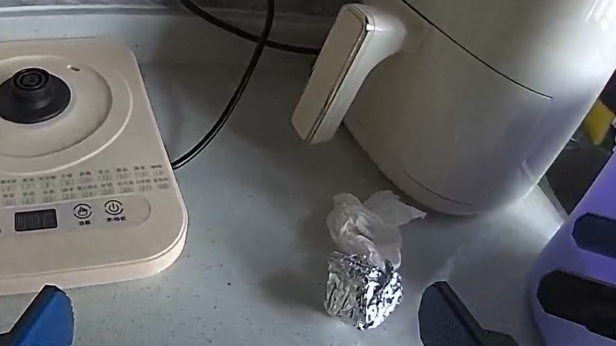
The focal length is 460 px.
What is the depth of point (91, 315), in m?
0.227
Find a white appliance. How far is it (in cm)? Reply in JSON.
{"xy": [502, 10], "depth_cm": 24.4}
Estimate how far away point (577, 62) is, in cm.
24.6
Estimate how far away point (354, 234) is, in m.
0.294
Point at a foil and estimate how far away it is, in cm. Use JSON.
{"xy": [365, 292], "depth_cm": 23.5}
